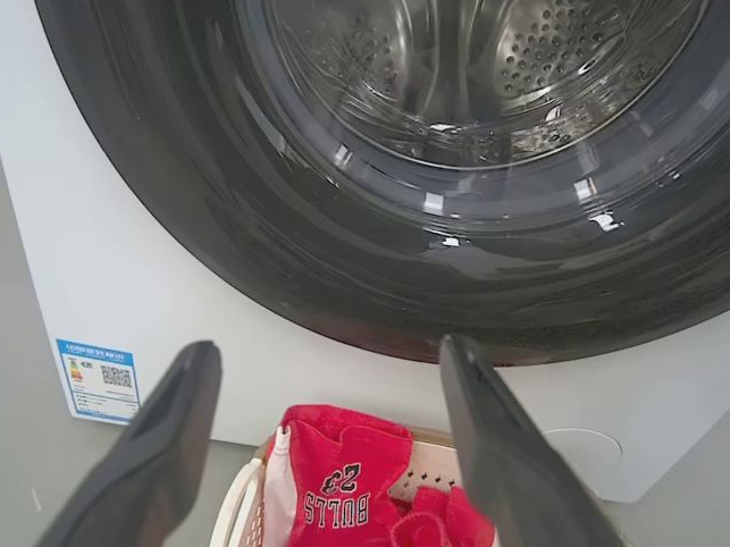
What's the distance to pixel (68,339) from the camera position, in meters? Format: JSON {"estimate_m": 0.464}
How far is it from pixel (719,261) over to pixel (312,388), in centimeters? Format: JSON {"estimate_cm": 32.1}
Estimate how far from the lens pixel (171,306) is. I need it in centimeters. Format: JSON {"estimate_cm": 43.7}
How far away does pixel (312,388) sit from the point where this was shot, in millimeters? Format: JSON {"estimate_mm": 479}
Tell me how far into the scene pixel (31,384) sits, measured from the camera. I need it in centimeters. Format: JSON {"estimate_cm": 53.8}
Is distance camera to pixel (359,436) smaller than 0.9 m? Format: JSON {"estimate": true}
